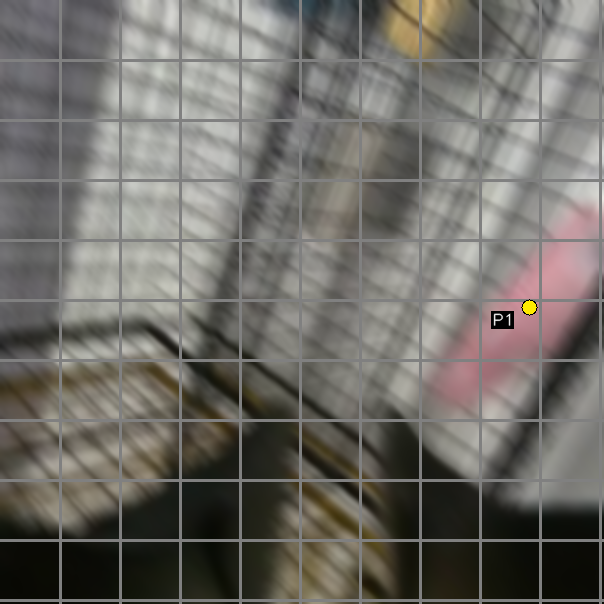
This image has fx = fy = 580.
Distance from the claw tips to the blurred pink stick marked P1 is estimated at 5.5 in.
